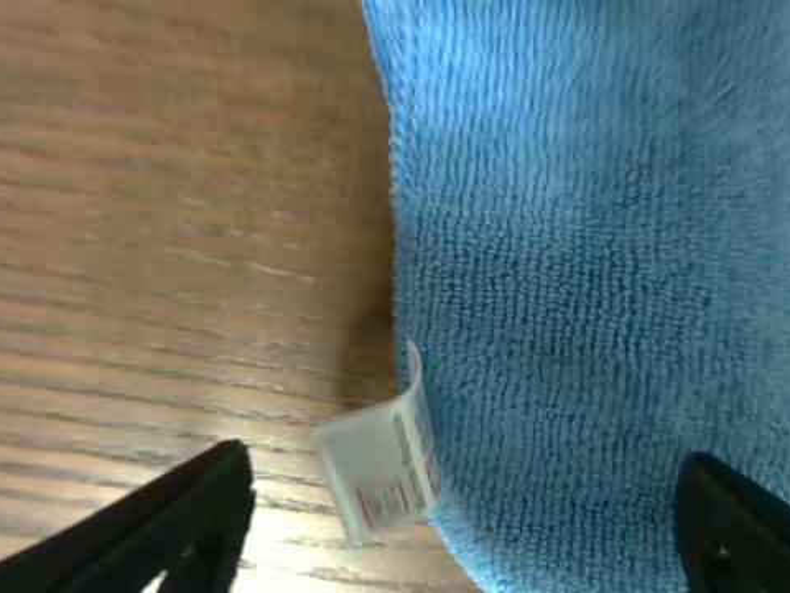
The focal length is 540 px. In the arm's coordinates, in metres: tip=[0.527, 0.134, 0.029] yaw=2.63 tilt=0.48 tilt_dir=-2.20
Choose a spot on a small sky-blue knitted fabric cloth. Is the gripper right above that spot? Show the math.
Small sky-blue knitted fabric cloth: at (677, 158)
Going straight down, the gripper lands at: (454, 452)
Gap right in the image ~ 0.053 m
Gap up in the image ~ 0.070 m
Image right, in the arm's axes = (cos(yaw), sin(yaw)) = (cos(2.63), sin(2.63)) = (-0.872, 0.490)
Image up, in the arm's axes = (-sin(yaw), cos(yaw)) = (-0.490, -0.872)
Move = gap right * image right + gap up * image up = 0.053 * (-0.872, 0.490) + 0.070 * (-0.490, -0.872) = (-0.081, -0.035) m
New position = tip + move = (0.527, 0.134) + (-0.081, -0.035) = (0.446, 0.099) m
Distance to move = sqrt((-0.081)**2 + (-0.035)**2) = 0.088 m
Lined up (within 0.02 m)? 0.088 >= 0.02, so no
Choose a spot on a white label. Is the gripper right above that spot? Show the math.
White label: at (377, 442)
Going straight down, the gripper lands at: (454, 452)
Gap right in the image ~ -0.016 m
Gap up in the image ~ 0.006 m
Image right, in the arm's axes = (cos(yaw), sin(yaw)) = (cos(2.63), sin(2.63)) = (-0.872, 0.490)
Image up, in the arm's axes = (-sin(yaw), cos(yaw)) = (-0.490, -0.872)
Move = gap right * image right + gap up * image up = -0.016 * (-0.872, 0.490) + 0.006 * (-0.490, -0.872) = (0.011, -0.013) m
New position = tip + move = (0.527, 0.134) + (0.011, -0.013) = (0.538, 0.121) m
Distance to move = sqrt(0.011**2 + (-0.013)**2) = 0.017 m
Lined up (within 0.02 m)? 0.017 < 0.02, so yes
